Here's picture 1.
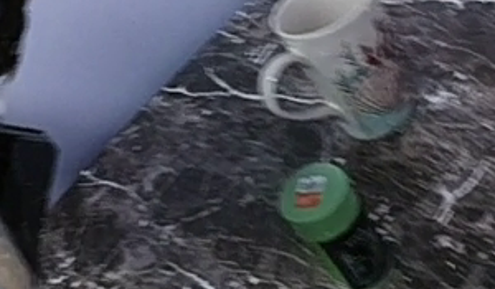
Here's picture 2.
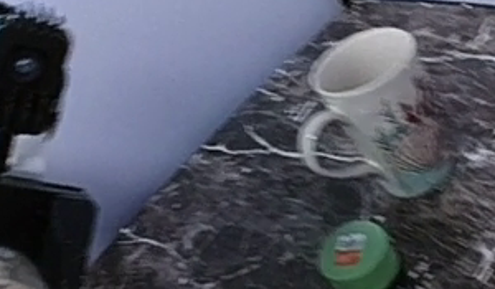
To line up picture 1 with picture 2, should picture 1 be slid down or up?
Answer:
Down
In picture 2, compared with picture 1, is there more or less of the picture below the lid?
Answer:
Less
